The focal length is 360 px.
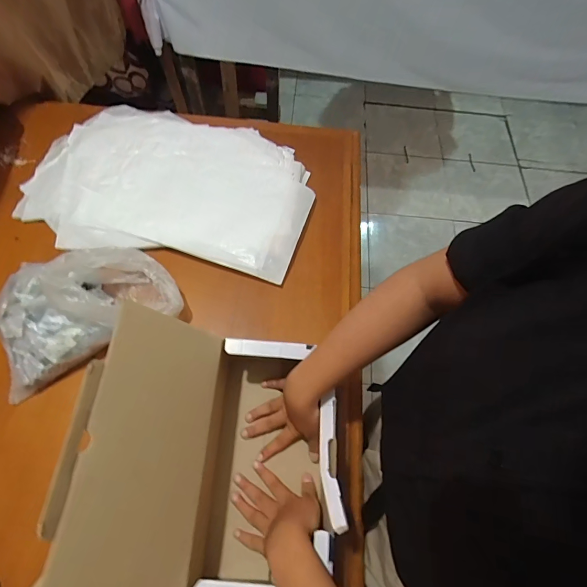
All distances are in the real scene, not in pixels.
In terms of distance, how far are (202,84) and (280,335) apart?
1.353 m

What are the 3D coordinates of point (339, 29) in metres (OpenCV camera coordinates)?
(0.118, -0.676, 0.915)

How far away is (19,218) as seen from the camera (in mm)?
651

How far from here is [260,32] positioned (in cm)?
98.0

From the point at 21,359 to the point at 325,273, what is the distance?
1.593 feet

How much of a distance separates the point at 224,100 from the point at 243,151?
105.5cm

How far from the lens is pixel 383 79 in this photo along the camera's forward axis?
3.592ft

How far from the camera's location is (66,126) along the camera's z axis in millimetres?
762

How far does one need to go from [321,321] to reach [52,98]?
831 mm

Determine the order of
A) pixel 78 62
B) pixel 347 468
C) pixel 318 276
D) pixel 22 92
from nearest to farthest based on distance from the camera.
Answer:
pixel 347 468 < pixel 318 276 < pixel 22 92 < pixel 78 62

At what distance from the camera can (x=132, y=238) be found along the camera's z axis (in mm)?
629

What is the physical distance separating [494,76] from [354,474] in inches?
46.89

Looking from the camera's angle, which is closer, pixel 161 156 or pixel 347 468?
pixel 347 468

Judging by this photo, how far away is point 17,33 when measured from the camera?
75.1 cm

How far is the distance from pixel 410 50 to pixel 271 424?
102.4 centimetres

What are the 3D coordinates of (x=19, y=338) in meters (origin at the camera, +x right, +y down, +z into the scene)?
(-0.393, 0.065, 0.508)

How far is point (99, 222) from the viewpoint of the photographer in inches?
24.96

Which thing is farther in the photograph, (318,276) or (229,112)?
(229,112)

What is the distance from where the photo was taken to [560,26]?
940 mm

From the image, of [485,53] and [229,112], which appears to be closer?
[485,53]

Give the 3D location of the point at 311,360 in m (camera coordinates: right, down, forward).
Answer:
(0.022, 0.084, 0.442)

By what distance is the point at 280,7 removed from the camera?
901 millimetres

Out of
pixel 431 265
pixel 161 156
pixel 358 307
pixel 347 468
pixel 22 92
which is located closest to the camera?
pixel 431 265
